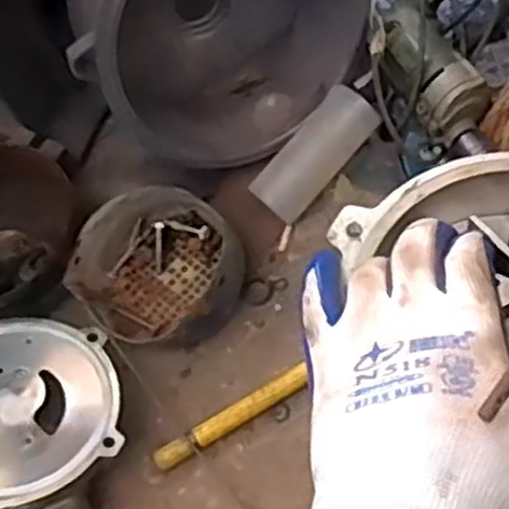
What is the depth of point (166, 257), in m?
0.85
